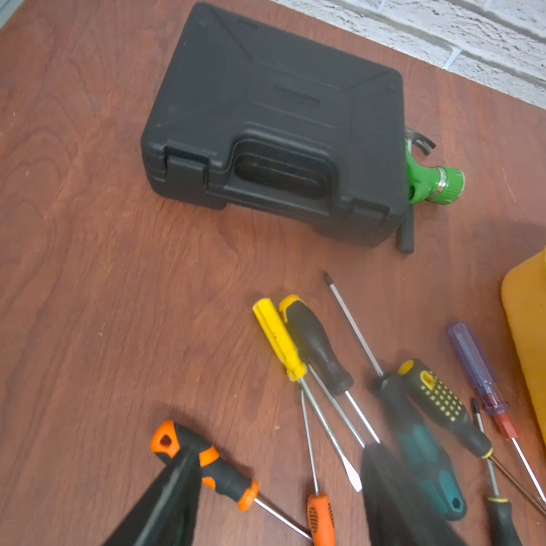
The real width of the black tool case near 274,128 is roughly 22.7 centimeters.
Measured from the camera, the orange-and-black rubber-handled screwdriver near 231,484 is 21.2 centimeters away.
